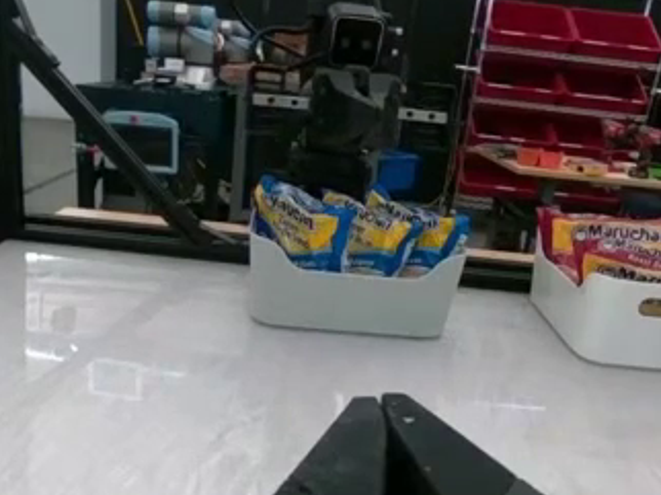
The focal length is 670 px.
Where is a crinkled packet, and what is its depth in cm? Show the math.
Position in the image: (304, 222)
Opposite edges: (255, 209), (347, 246)
Span in pixels = sqrt((347 - 255)**2 + (246 - 209)**2) = 99 px
Actual span ~ 8.4 cm
Distance from the camera = focal length * actual span / span in pixels = 670 * 8.4 / 99 = 56.8 cm
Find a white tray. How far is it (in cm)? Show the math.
Position in the image: (310, 300)
Opposite edges: (249, 278), (453, 298)
Span in pixels = sqrt((453 - 249)**2 + (298 - 278)**2) = 205 px
Actual span ~ 18.1 cm
Distance from the camera = focal length * actual span / span in pixels = 670 * 18.1 / 205 = 59.2 cm
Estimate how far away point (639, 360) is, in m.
0.57
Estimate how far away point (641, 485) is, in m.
0.41
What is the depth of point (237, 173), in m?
2.81
